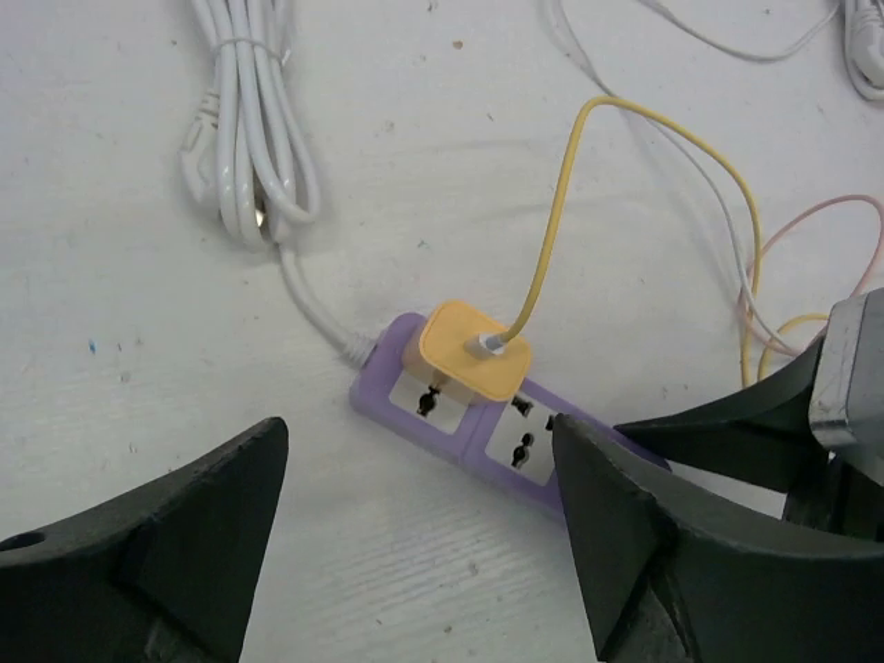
(1) How far in front of the tool tip does the yellow plug near x=437, y=355 sit along the tool axis, ignoring sideways offset? A rough figure will do.
Solution: 4 cm
(2) Do we move right or left to line up with the purple power strip?
Solution: right
(3) What is the depth gap between the gripper fingertips and the purple power strip, along the approach direction only? A rough figure will do.
Solution: 4 cm
